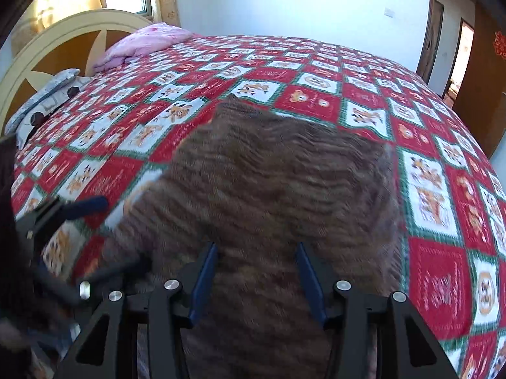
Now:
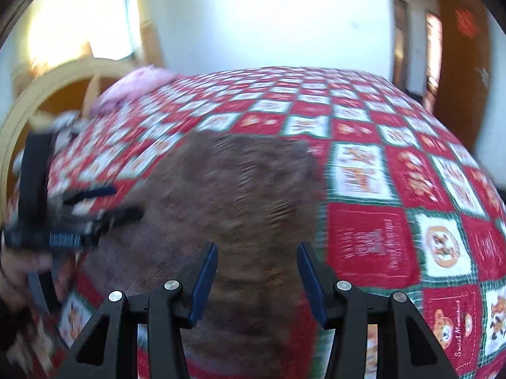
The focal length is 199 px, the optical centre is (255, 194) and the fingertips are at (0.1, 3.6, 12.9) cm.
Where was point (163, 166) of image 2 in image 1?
[193, 152]
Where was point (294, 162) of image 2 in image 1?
[385, 176]
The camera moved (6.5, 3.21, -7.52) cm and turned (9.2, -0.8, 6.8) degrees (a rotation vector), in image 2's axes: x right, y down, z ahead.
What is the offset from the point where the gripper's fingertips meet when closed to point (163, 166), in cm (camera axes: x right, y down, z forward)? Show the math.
Same point in image 1: (193, 152)
Lens distortion: too large to triangulate
Depth ~ 26.2 cm
Right of the camera ~ -13.3 cm
Down from the camera ~ -4.1 cm
Offset = (right, down, depth) - fingertips = (-13.3, -4.1, 26.2) - (0.1, 3.6, 12.9) = (-13.4, -7.7, 13.3) cm
Between the fingers? no
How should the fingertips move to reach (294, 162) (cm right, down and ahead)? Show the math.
Same point in image 1: (385, 176)
Lens distortion: too large to triangulate
Depth ~ 23.7 cm
Right of the camera ~ 4.8 cm
Down from the camera ~ -3.9 cm
Offset = (right, down, depth) - fingertips = (4.8, -3.9, 23.7) - (0.1, 3.6, 12.9) = (4.7, -7.5, 10.8) cm
Between the fingers? no
